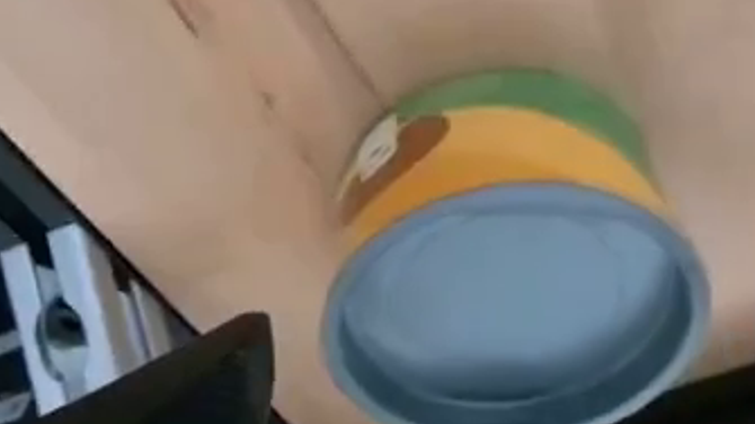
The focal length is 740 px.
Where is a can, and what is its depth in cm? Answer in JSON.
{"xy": [440, 334], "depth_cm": 13.6}
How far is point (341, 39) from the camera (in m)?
0.12
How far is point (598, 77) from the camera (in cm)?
12.9
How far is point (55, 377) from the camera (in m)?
0.14
